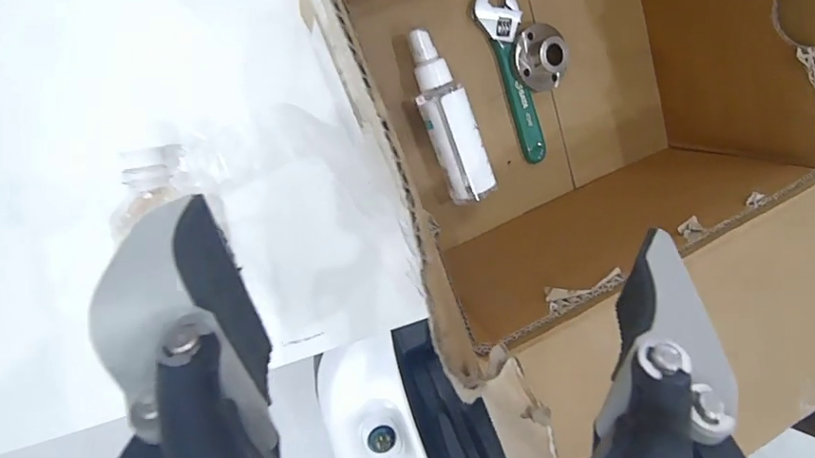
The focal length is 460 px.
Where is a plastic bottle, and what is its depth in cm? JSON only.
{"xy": [444, 104], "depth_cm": 35.5}
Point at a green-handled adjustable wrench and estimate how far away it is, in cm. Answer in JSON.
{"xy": [499, 21], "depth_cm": 38.6}
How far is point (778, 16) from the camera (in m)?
0.32
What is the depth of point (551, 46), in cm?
39.2
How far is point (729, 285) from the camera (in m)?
0.28
